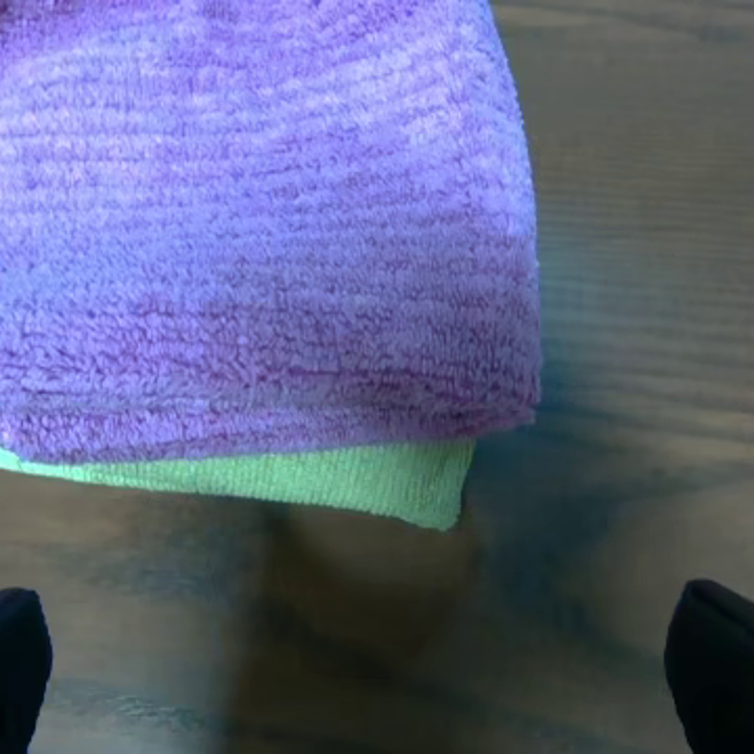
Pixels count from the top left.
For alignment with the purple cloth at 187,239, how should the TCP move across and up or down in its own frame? left by 3.5 cm, then up by 3.2 cm
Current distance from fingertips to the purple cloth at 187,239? 9.5 cm
